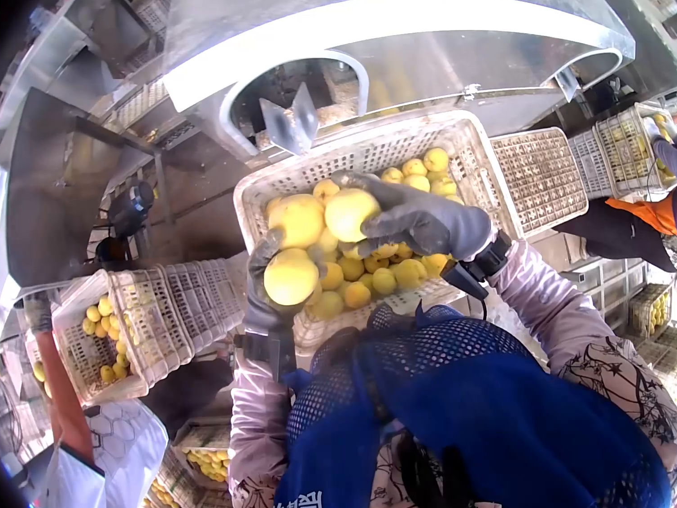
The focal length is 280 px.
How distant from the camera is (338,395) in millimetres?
244

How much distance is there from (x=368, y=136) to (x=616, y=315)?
2.279 m

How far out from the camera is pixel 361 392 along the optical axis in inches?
9.16

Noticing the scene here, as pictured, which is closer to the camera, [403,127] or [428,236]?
[428,236]

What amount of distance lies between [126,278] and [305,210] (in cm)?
69.6

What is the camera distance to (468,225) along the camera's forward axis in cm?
29.9

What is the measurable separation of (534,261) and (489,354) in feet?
0.488

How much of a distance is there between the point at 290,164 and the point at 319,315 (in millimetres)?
384

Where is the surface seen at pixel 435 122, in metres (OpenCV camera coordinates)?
(0.193, -0.276, 0.501)

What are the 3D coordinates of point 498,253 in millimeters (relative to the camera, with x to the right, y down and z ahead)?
(199, -2, 304)

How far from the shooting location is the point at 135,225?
101.5 centimetres

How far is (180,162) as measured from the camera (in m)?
1.443

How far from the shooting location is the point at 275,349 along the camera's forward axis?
32.3 centimetres

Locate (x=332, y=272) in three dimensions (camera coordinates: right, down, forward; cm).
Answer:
(-1.4, 4.5, 66.2)

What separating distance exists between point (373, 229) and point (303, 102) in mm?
272

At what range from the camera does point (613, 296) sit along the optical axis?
1.202 metres

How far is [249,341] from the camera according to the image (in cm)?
35.1

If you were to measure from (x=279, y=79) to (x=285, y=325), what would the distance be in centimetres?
38.8

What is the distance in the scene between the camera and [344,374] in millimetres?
268
